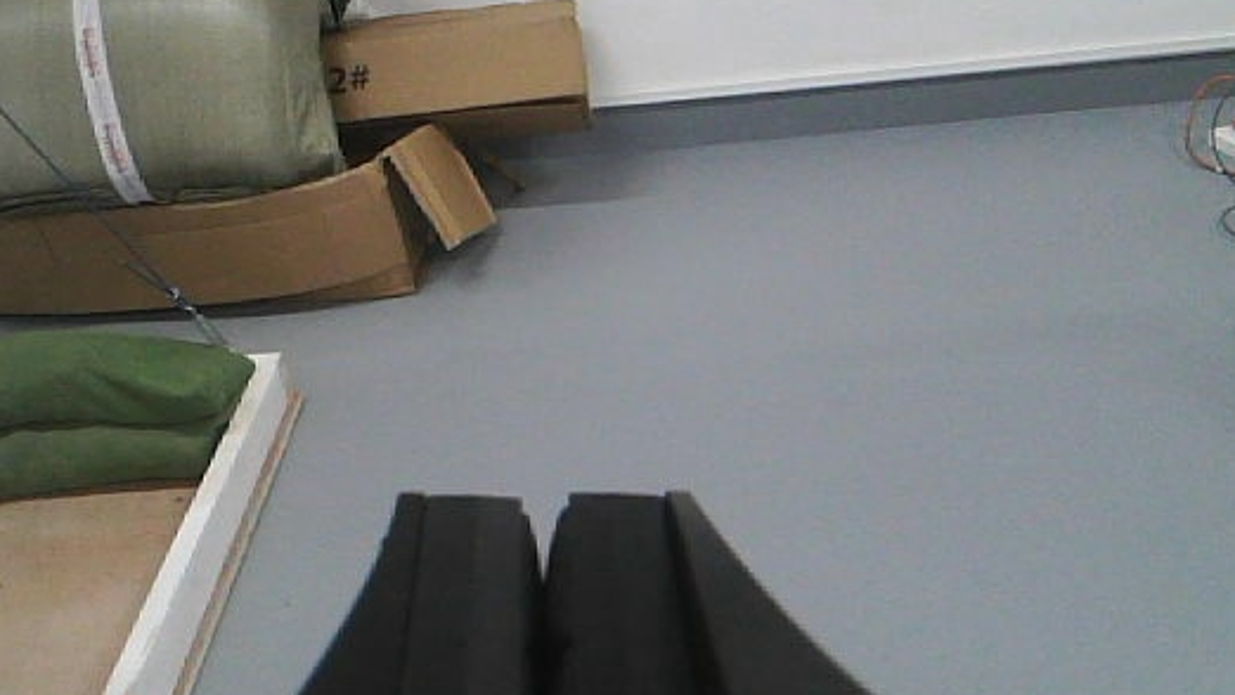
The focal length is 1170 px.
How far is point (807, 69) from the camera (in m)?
2.41
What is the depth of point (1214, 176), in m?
2.10
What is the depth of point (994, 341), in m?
1.73
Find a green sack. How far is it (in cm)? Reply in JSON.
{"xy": [31, 377], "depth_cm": 158.6}
